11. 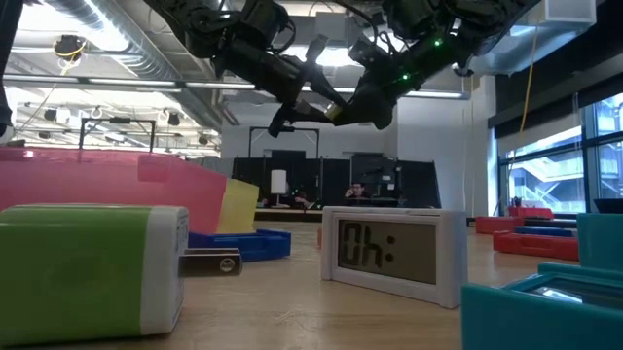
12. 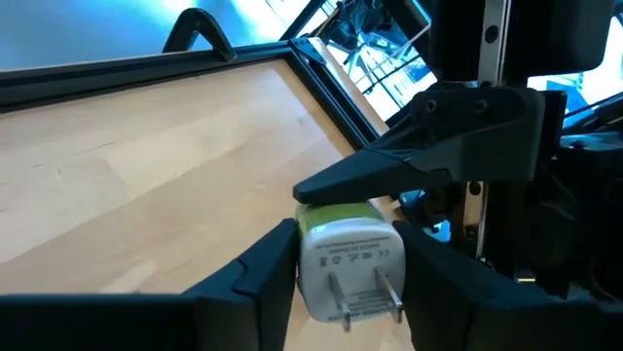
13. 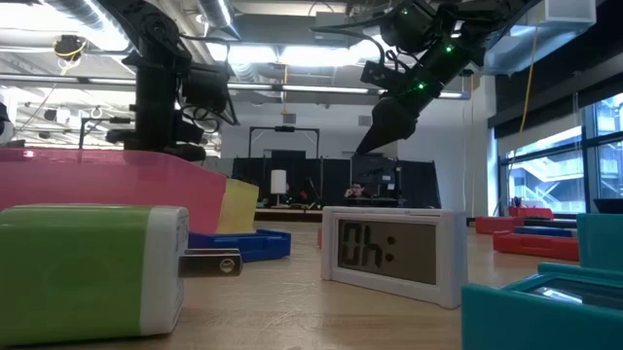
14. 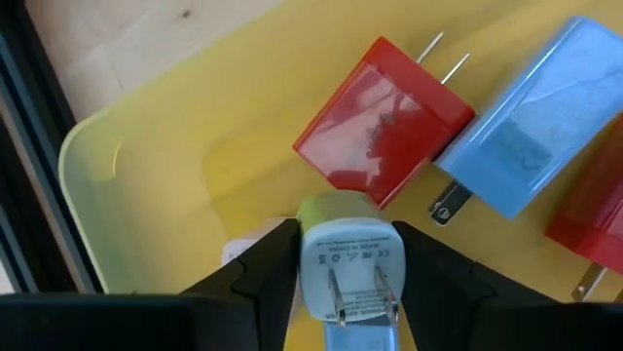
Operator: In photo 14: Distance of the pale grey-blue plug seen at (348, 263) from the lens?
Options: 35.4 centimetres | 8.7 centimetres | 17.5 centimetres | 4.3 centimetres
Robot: 8.7 centimetres
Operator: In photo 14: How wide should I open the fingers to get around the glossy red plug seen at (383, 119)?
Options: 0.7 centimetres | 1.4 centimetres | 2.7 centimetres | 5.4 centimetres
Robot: 5.4 centimetres
